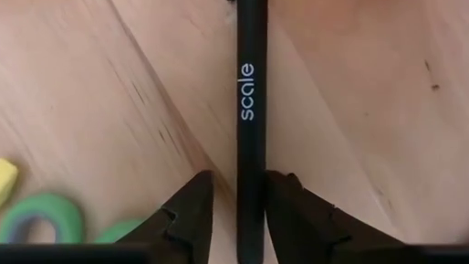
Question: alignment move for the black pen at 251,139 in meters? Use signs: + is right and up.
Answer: (0.001, 0.022)

